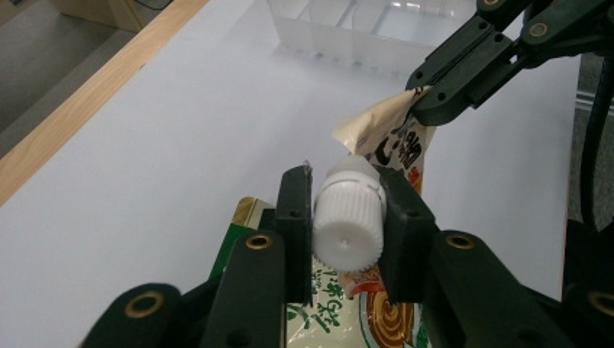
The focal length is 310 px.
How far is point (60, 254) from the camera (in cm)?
28.7
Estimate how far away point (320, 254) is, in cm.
8.6
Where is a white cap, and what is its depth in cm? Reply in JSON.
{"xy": [351, 200], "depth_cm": 8.5}
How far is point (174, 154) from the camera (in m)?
0.335
